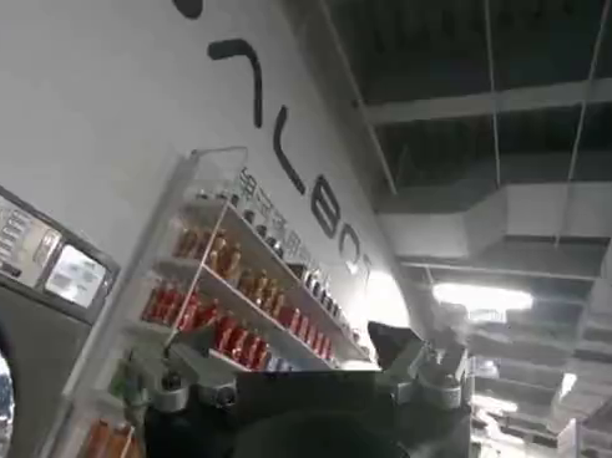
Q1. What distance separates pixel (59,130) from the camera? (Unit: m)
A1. That's 1.595 m.

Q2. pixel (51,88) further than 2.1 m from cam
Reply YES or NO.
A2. NO

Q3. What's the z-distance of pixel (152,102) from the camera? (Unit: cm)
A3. Around 202.0 cm.

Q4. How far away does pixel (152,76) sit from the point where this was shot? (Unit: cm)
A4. About 201.8 cm.

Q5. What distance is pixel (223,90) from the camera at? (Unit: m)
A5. 2.514 m, roughly.

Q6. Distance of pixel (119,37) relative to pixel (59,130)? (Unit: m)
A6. Close to 0.551 m.

